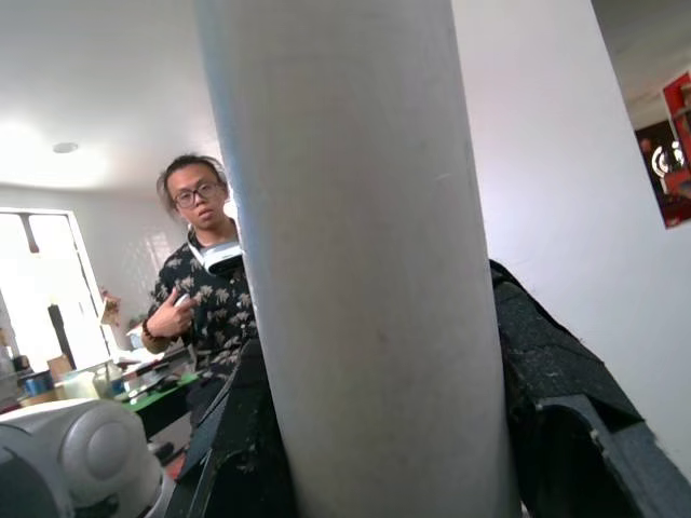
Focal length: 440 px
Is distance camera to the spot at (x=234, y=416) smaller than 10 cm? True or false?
True

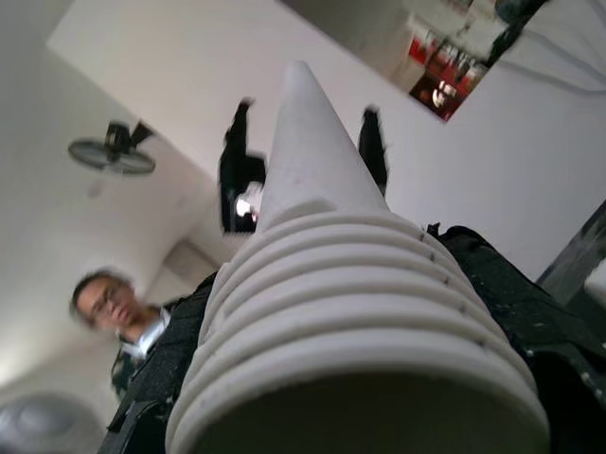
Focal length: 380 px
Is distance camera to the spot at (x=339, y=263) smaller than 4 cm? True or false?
False

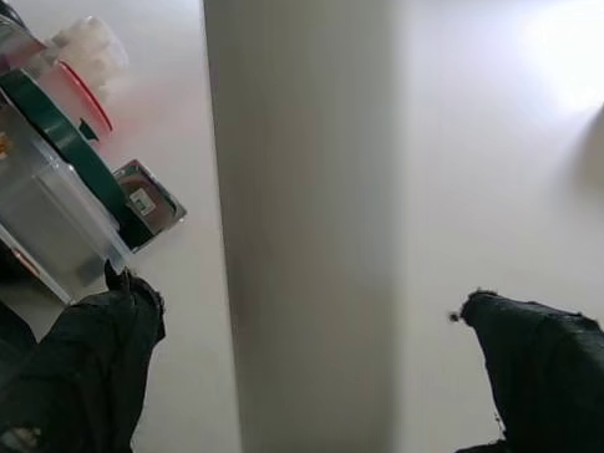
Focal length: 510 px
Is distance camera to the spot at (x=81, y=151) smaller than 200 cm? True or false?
True

